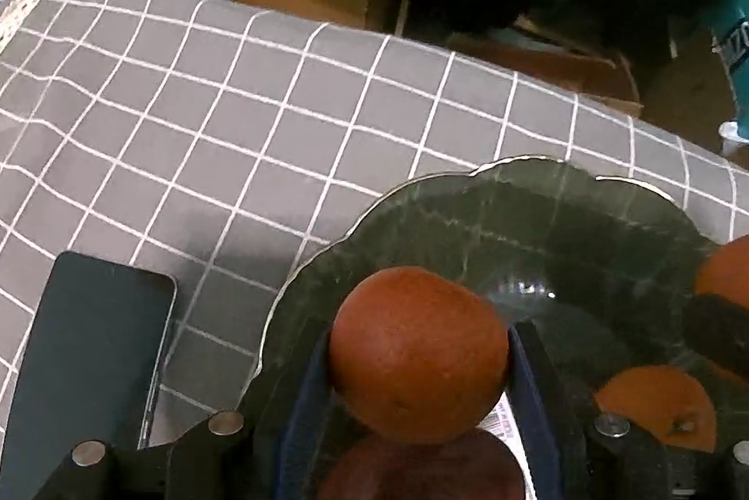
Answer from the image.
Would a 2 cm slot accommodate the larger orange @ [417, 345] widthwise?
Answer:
No.
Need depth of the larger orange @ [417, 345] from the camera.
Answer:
10.0 cm.
